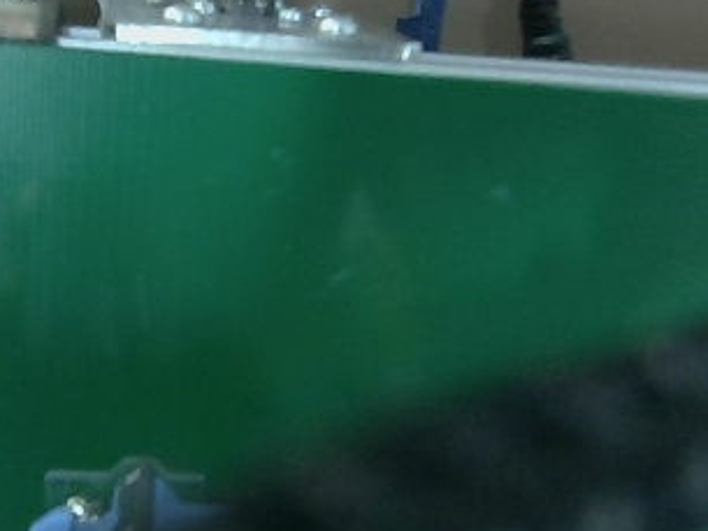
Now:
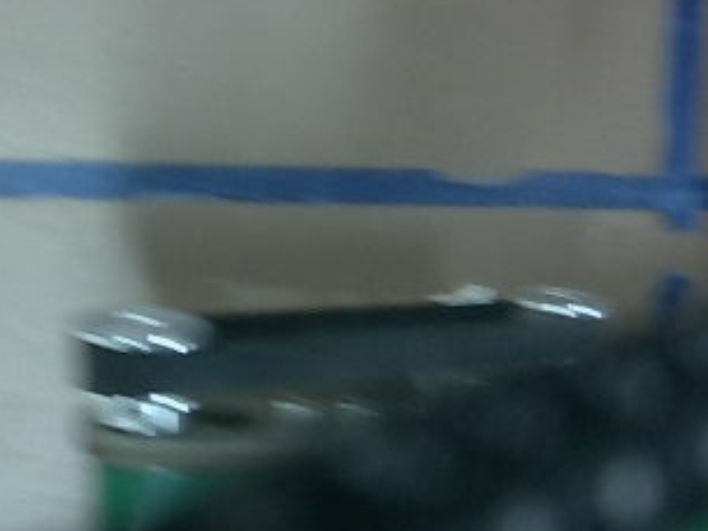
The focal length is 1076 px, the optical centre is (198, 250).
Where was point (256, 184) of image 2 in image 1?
out of view
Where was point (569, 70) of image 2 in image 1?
out of view
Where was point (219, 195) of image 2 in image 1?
out of view
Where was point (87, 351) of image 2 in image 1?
out of view
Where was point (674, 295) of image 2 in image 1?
out of view
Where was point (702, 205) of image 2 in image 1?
out of view
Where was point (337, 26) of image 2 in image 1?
out of view
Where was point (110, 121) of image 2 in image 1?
out of view
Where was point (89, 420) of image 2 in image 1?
out of view
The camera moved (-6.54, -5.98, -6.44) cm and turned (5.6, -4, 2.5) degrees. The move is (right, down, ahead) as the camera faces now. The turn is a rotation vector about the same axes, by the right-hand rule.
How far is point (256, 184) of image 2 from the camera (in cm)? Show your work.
Match in image 1: out of view, so can't triangulate
Estimated depth ≈ 28.5 cm
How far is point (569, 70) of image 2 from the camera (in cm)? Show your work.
Match in image 1: out of view, so can't triangulate
Estimated depth ≈ 28.0 cm
